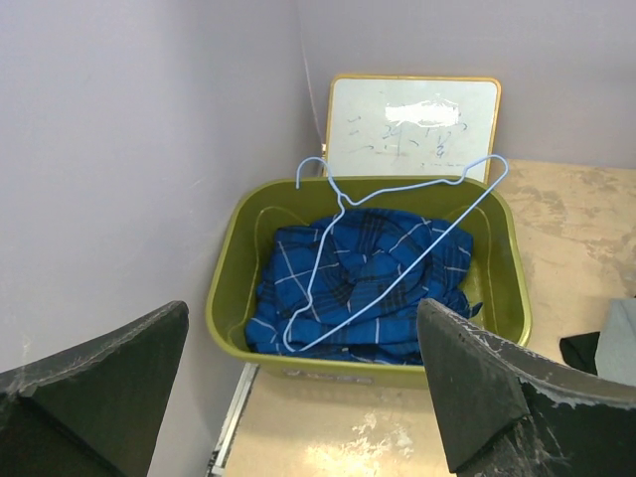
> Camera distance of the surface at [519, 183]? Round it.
Around 73 cm
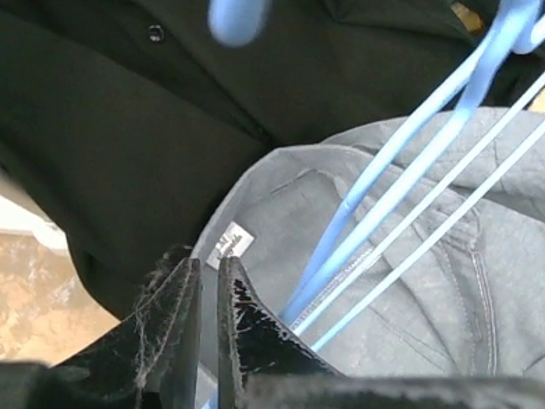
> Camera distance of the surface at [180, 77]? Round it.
Around 36 cm
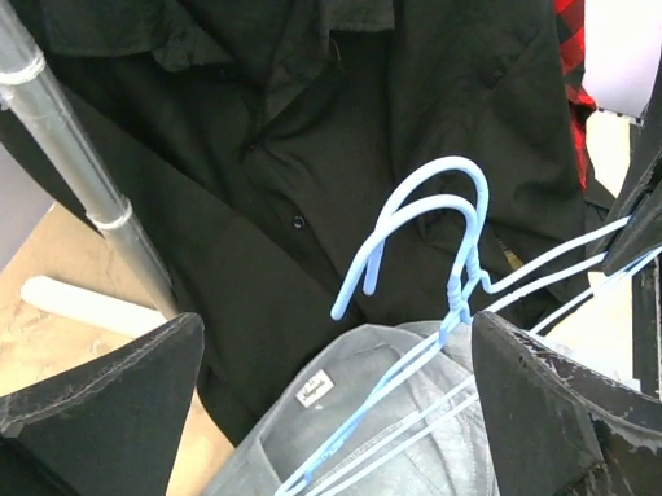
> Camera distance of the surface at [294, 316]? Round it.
Around 45 cm
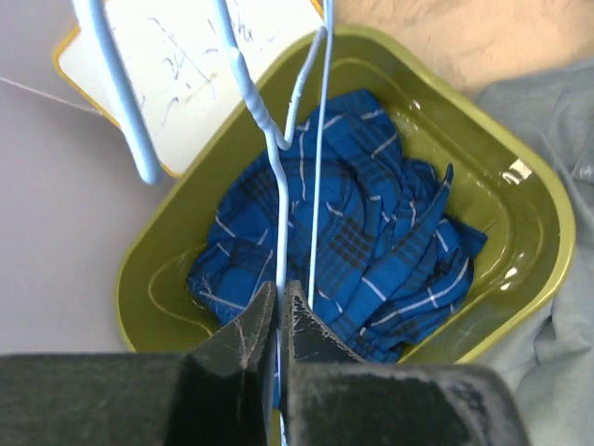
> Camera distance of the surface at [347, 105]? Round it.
Around 38 cm
